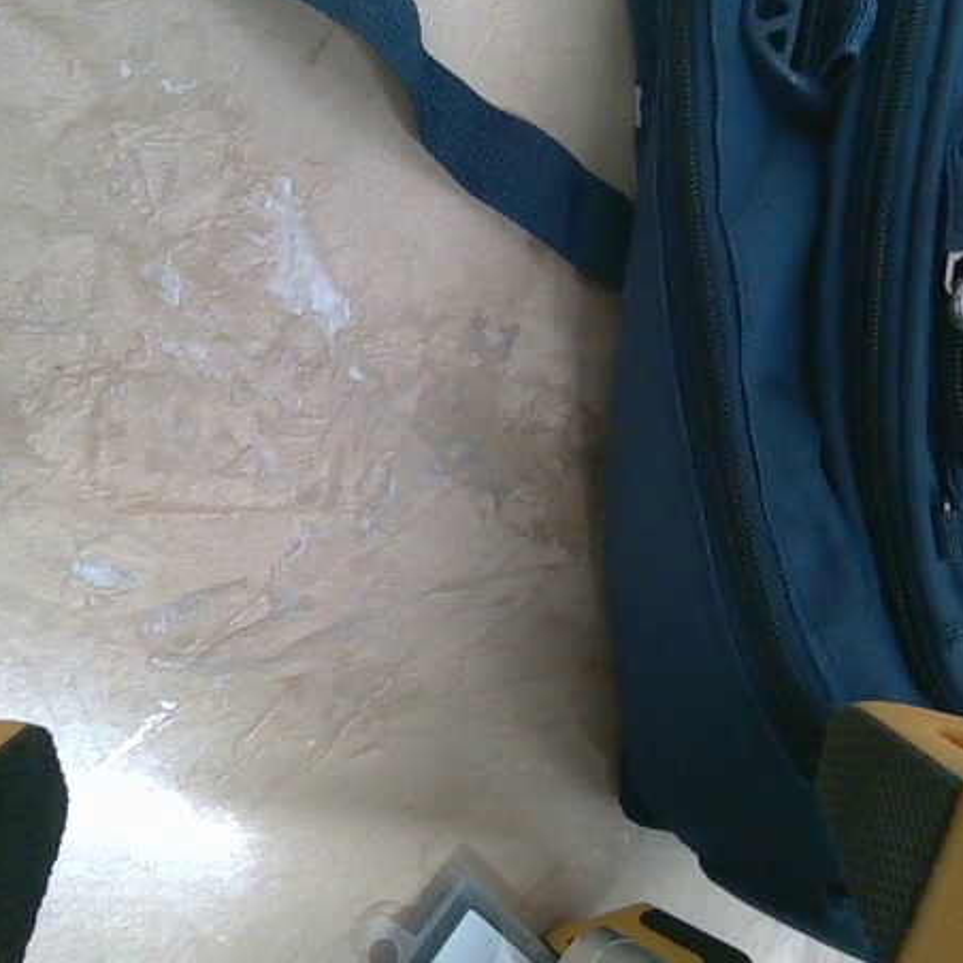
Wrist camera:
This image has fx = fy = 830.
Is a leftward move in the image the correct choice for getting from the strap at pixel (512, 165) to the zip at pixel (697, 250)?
no

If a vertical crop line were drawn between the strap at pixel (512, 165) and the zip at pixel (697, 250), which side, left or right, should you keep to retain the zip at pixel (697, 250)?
right

